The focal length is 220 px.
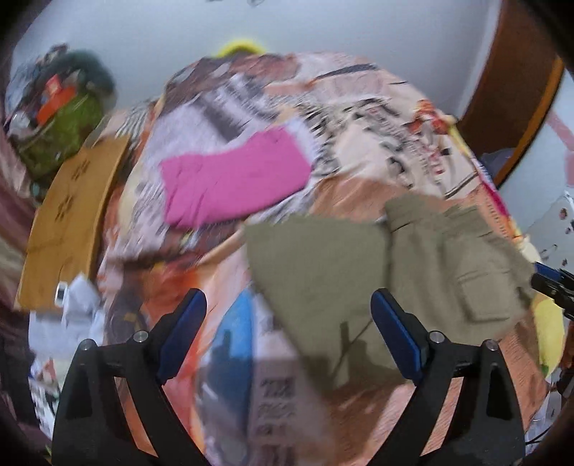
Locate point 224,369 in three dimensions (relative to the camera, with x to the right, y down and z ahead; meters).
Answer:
(-0.059, 0.128, 0.168)

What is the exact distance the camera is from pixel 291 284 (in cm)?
18.7

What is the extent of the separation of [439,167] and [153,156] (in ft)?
1.940

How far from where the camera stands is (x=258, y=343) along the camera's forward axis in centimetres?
18.8

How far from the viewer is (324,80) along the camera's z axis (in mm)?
500

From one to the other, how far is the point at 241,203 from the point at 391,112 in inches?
17.66

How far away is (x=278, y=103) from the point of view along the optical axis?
49.3 centimetres

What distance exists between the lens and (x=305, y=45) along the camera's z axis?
1.025 m

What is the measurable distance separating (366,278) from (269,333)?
102 millimetres

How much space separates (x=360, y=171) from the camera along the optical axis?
0.984ft

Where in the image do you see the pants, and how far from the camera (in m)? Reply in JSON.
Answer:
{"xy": [376, 265], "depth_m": 0.187}

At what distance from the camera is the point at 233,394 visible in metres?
0.151

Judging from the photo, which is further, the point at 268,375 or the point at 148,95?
the point at 148,95

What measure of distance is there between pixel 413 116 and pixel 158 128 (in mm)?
616

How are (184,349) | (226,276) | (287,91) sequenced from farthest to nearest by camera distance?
(287,91)
(226,276)
(184,349)

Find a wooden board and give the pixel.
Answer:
(68,222)

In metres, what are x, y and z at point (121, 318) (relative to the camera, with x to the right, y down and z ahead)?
(-0.236, 0.124, 0.225)

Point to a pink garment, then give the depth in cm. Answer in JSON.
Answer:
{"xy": [233, 182], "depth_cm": 34.4}

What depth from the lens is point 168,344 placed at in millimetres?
65

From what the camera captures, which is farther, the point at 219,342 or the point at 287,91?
the point at 287,91
